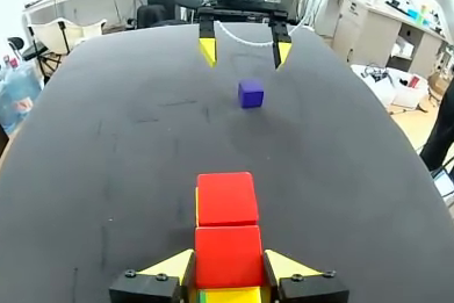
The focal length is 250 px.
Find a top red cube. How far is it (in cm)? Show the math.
Position in the image: (225, 195)
Edges: (197, 199), (256, 199)
Span in the image = 256 - 197 = 59 px
Physical span ≈ 3.0 cm
Distance from the camera = focal length * physical span / span in the image = 250 * 3.0 / 59 = 12.7 cm
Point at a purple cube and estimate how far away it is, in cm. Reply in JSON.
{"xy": [249, 88], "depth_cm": 34.2}
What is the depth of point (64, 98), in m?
0.373
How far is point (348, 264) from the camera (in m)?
0.217
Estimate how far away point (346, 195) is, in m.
0.272
